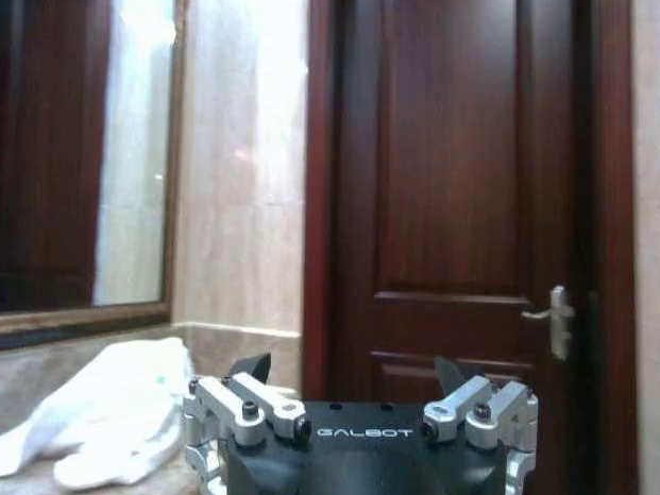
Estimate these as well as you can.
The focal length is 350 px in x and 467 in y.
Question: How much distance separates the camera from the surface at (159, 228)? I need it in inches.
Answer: ~42.6in

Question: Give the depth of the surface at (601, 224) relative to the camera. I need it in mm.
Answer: ~827mm

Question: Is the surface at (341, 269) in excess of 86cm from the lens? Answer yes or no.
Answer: yes

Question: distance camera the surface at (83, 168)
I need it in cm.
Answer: ~132.4cm

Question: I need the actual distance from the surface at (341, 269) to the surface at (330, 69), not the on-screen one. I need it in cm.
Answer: ~44.8cm

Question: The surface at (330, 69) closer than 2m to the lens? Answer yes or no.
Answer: yes

